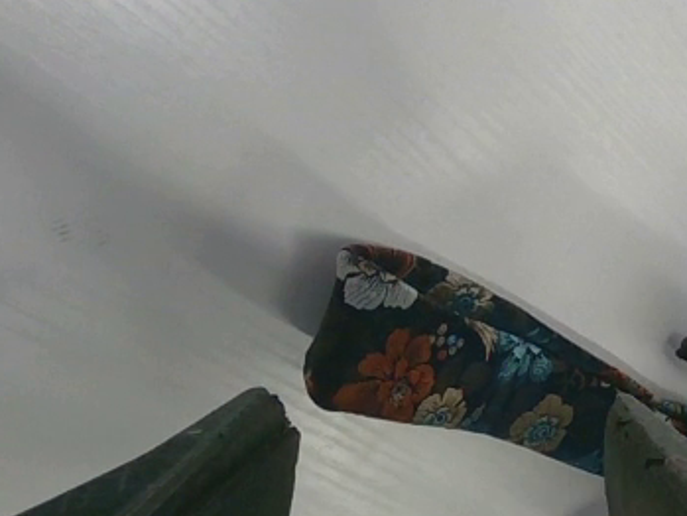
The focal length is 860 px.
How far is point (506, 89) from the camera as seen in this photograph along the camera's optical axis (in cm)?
22.8

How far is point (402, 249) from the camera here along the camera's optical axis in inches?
9.13

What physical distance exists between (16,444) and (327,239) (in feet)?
0.284

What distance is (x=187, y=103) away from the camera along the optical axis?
0.196m

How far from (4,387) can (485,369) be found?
0.116 meters

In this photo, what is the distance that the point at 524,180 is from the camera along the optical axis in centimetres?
24.1

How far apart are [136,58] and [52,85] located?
0.058 feet

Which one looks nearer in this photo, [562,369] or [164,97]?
[164,97]

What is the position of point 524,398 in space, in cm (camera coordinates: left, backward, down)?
(-5.3, -24.5, 4.1)

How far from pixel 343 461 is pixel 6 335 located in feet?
0.322

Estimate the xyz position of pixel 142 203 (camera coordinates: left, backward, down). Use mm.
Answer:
(44, -200, -12)

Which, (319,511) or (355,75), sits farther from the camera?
(319,511)

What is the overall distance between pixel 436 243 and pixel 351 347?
50 millimetres

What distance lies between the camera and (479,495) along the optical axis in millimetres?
278

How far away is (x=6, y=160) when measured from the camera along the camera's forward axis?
0.610ft

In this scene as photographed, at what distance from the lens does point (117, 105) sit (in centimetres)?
19.0

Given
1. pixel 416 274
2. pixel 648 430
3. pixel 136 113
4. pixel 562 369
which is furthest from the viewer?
pixel 562 369

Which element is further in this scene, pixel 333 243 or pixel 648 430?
pixel 333 243

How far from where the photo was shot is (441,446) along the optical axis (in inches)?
10.36

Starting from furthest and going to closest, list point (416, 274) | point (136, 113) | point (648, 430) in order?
point (416, 274)
point (136, 113)
point (648, 430)

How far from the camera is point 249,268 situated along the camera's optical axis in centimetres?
21.6

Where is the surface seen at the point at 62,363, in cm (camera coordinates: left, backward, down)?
(6.3, -20.5, 2.4)

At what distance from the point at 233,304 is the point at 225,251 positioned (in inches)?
0.56
